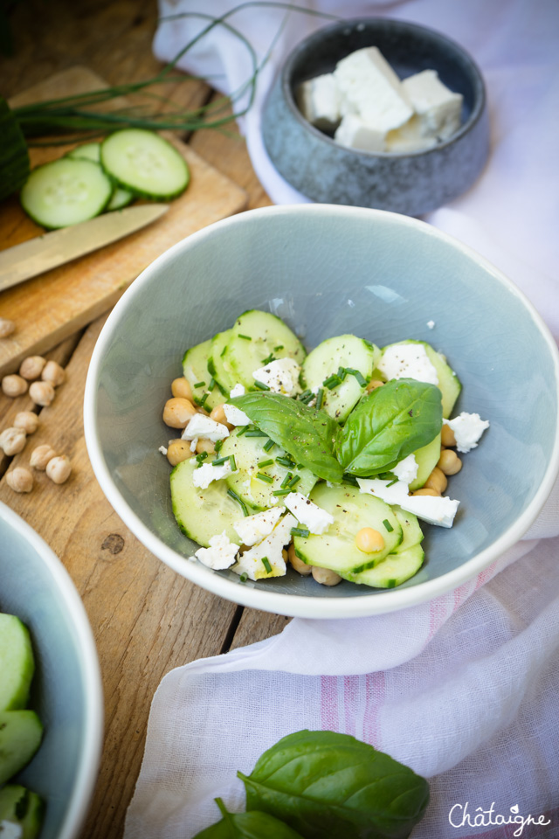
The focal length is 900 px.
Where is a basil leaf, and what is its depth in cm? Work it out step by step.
Location: (295, 430)
Opposite edges: (245, 393), (341, 469)
Apparent span = √((341 - 245)² + (469 - 393)²) = 122 px
Actual span ≈ 4.7 cm
Depth = focal length × actual span / apparent span = 900 × 4.7 / 122 = 34.7 cm
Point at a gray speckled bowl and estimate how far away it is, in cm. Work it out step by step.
Location: (369, 168)
Opposite edges: (262, 117), (487, 129)
Apparent span = √((487 - 262)² + (129 - 117)²) = 225 px
Actual span ≈ 11.4 cm
Depth = focal length × actual span / apparent span = 900 × 11.4 / 225 = 45.6 cm
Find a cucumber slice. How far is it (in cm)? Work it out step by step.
Location: (347, 530)
Opposite edges: (300, 558), (388, 506)
Apparent span = √((388 - 300)² + (558 - 506)²) = 102 px
Actual span ≈ 4.0 cm
Depth = focal length × actual span / apparent span = 900 × 4.0 / 102 = 35.3 cm
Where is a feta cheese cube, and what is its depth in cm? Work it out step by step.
Location: (373, 89)
Opposite edges: (348, 55), (399, 126)
Apparent span = √((399 - 348)² + (126 - 55)²) = 87 px
Actual span ≈ 4.4 cm
Depth = focal length × actual span / apparent span = 900 × 4.4 / 87 = 45.5 cm
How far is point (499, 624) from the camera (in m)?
0.384
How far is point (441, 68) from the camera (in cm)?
49.2
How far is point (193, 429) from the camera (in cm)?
37.0
